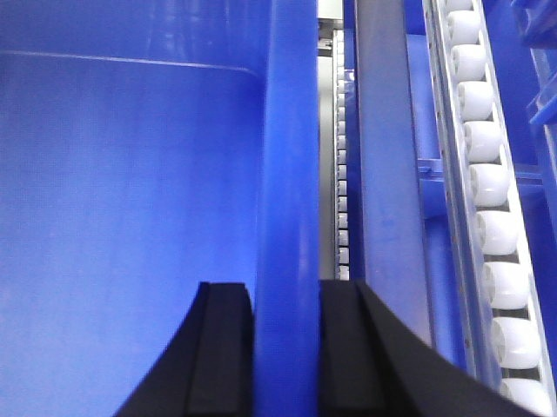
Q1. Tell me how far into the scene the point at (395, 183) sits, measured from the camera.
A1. Maybe 27 cm.

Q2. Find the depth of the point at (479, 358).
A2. The depth is 27 cm.

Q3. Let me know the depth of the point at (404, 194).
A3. That's 27 cm.

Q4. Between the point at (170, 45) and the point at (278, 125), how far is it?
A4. I get 20 cm.

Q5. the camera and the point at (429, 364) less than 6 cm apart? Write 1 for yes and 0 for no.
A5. 0

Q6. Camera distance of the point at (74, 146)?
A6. Close to 29 cm.

